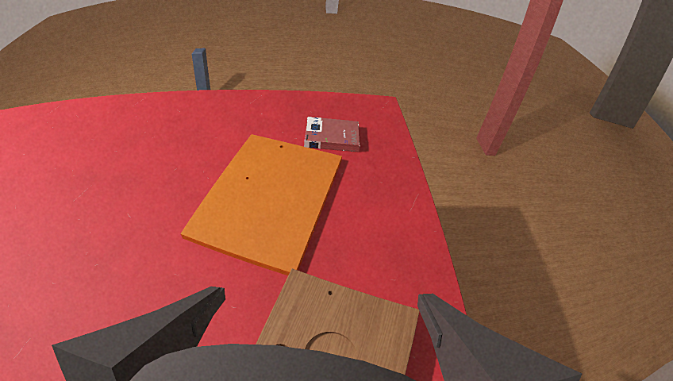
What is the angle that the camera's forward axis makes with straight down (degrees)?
43

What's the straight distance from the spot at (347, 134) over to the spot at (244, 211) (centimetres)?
19.7

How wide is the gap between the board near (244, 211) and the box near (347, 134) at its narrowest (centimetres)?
0.9

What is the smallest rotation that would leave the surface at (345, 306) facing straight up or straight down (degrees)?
0

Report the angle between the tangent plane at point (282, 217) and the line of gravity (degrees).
90

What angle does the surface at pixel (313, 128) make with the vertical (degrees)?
90

